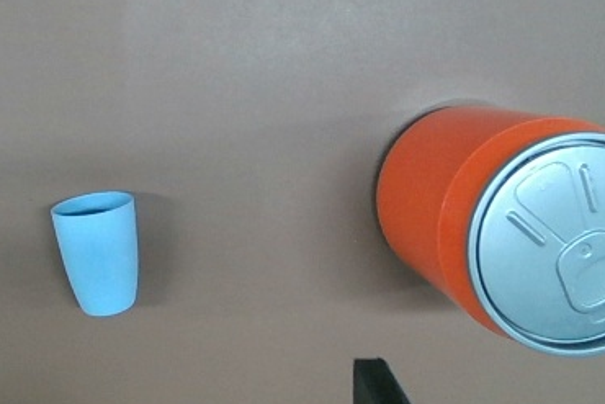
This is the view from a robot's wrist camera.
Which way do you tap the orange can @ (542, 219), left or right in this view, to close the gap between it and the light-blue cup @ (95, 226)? left
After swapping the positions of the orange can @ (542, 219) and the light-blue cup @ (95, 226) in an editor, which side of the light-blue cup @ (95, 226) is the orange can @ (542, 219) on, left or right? left
